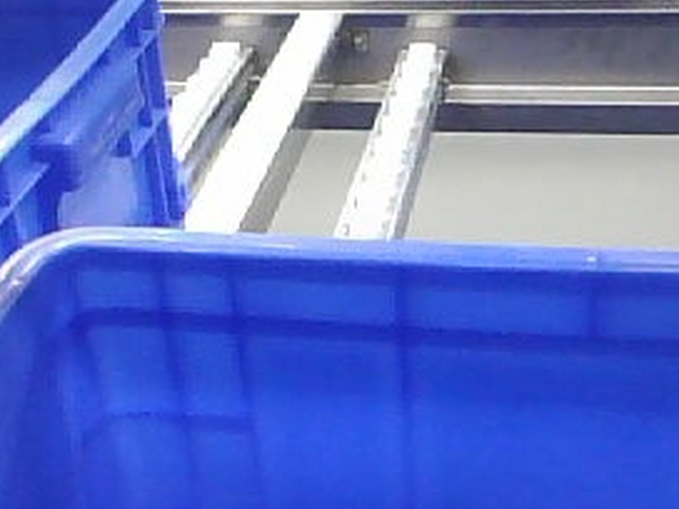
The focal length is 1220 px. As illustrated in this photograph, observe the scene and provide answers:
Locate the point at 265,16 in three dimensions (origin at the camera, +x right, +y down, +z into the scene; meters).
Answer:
(-0.064, -0.208, 1.092)

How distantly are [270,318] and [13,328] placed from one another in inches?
3.66

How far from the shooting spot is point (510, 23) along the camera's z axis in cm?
105.0

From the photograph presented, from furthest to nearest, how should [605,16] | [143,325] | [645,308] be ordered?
[605,16], [143,325], [645,308]

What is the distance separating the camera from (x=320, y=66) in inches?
40.02

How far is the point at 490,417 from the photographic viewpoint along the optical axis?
1.513ft

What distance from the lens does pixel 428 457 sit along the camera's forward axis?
47.7cm

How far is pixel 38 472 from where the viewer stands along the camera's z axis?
451mm

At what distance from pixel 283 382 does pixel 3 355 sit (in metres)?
0.11

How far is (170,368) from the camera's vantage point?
1.575 feet

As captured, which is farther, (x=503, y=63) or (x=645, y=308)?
(x=503, y=63)

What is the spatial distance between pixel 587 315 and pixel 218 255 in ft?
0.44

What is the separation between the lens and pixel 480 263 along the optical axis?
42.9 centimetres

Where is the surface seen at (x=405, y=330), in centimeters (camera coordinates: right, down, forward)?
(2.4, 2.8, 44.8)

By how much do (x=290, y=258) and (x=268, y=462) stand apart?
3.88 inches

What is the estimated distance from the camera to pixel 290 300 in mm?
453

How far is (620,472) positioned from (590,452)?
0.58 inches

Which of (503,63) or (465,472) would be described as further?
(503,63)

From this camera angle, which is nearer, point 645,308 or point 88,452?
point 645,308

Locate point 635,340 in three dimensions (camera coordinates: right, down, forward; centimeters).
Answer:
(10.5, 3.1, 43.1)

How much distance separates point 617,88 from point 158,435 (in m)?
0.67

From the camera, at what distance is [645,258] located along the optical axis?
0.42 m

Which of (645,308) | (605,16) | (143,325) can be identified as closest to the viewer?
(645,308)
